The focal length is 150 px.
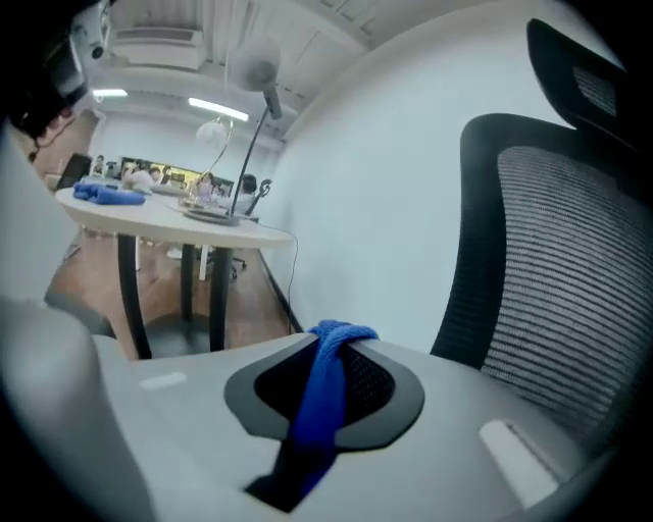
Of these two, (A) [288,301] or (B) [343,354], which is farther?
(A) [288,301]

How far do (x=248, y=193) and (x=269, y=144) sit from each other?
2.44m

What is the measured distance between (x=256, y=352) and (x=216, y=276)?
629 millimetres

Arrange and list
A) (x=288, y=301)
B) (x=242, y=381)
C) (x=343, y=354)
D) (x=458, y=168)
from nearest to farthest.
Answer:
(x=242, y=381) < (x=343, y=354) < (x=458, y=168) < (x=288, y=301)

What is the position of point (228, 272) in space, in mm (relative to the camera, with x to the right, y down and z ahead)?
(-411, 59, 564)

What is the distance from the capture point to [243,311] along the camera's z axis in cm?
115.6

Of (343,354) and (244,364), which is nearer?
(244,364)

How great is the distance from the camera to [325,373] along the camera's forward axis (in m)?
0.09

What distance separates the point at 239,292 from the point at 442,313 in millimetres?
1603

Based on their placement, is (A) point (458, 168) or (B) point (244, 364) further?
(A) point (458, 168)

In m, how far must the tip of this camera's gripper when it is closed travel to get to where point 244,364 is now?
0.06

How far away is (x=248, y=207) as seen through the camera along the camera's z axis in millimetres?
1549

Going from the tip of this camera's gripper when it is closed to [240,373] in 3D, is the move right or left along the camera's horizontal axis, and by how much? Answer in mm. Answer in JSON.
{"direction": "left", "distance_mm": 31}

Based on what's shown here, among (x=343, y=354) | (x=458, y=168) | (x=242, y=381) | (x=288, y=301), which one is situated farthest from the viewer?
(x=288, y=301)

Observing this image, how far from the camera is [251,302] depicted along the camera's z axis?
131.8 centimetres

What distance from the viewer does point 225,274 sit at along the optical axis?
55.9 centimetres

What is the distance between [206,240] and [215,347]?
0.68 metres

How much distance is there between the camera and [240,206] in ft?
4.83

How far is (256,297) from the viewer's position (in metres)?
1.44

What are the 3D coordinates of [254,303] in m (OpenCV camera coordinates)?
(-0.687, 0.419, 1.323)

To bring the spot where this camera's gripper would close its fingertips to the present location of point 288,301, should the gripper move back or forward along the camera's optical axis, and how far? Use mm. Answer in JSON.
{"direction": "forward", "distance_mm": 1194}

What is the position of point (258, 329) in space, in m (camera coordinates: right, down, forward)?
(-0.520, 0.533, 1.029)

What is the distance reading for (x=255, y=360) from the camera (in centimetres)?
6.2

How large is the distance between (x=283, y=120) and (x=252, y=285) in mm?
3543

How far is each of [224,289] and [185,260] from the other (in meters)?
0.46

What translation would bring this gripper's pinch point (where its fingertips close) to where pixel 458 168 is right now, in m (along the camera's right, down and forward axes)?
(0.485, -0.383, 0.312)

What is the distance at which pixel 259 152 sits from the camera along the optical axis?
313.3 centimetres
